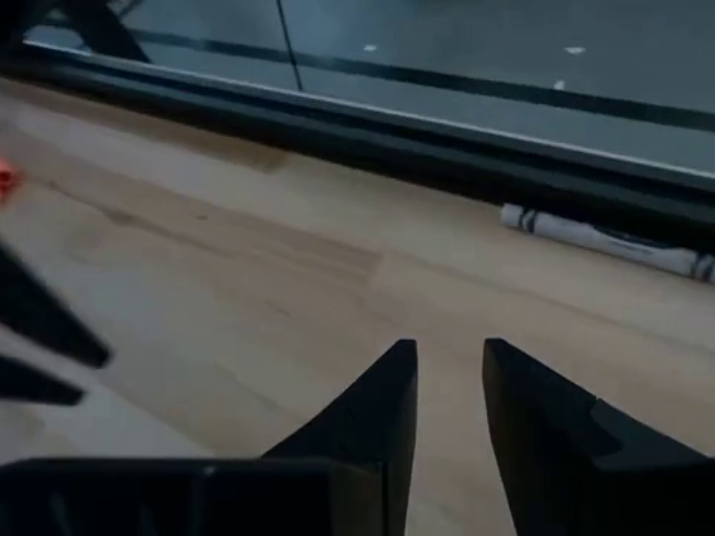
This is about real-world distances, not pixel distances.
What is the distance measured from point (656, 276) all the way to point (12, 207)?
0.339m

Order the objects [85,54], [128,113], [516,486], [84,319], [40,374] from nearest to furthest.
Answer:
1. [516,486]
2. [40,374]
3. [84,319]
4. [128,113]
5. [85,54]

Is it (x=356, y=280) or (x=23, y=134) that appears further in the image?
(x=23, y=134)

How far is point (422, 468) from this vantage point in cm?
15.0

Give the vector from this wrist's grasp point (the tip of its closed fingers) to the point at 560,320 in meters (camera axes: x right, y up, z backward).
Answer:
(0.049, 0.001, -0.055)

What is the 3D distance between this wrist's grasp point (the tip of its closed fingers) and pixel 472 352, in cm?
6.3

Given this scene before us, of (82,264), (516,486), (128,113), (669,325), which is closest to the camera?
(516,486)

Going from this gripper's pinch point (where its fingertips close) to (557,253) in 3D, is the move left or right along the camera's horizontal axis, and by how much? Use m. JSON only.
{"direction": "right", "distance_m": 0.054}

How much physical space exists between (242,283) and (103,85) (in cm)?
19.8

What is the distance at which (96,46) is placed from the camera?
400 millimetres

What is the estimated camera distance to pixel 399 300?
187 mm

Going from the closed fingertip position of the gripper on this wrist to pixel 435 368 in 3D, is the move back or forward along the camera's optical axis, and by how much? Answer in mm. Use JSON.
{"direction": "forward", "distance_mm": 60}

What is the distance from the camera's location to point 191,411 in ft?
0.619

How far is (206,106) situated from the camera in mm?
274

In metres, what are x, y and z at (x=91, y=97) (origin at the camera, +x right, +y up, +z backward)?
(-0.178, 0.115, -0.347)

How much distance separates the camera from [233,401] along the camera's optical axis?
0.609ft

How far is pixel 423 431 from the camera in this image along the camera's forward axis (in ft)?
0.514

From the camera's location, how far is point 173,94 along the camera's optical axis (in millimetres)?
291

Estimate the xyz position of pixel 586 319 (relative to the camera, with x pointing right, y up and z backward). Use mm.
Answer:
(79, -18, -160)

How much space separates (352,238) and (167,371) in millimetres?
92

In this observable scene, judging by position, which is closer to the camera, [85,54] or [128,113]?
[128,113]

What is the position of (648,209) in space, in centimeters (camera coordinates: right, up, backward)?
(10.0, 2.0, -15.6)

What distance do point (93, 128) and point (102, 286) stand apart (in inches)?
5.47

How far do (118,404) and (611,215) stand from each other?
0.203 metres

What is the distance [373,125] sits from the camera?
0.222 metres

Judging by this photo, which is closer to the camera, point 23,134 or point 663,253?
point 663,253

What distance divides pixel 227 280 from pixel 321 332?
56 millimetres
